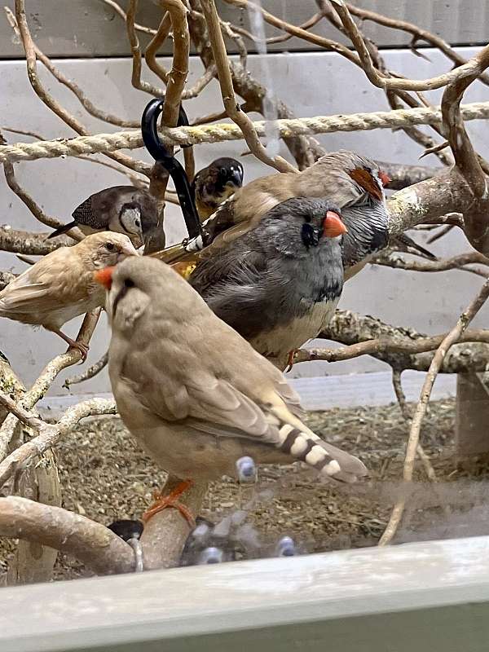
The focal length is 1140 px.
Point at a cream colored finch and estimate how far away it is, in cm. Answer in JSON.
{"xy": [200, 382], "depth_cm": 36.9}
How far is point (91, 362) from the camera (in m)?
0.403
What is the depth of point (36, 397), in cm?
42.7
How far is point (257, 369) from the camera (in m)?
0.377
